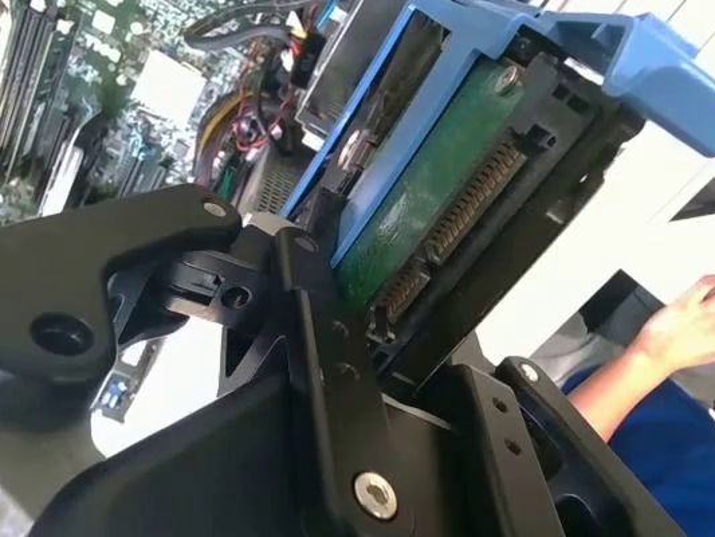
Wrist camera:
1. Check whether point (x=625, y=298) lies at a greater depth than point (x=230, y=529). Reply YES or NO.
YES.
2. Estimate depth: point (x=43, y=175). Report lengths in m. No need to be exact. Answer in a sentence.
The camera sees point (x=43, y=175) at a depth of 0.43 m.
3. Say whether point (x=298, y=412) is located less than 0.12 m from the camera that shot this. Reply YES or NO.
YES.
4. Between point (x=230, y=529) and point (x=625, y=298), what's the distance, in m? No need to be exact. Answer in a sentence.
The vector from point (x=230, y=529) to point (x=625, y=298) has a length of 1.00 m.
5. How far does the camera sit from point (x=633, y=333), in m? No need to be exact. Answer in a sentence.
Along the camera's viewing axis, point (x=633, y=333) is 0.94 m out.
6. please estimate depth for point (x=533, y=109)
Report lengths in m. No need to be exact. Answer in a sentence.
The depth of point (x=533, y=109) is 0.09 m.
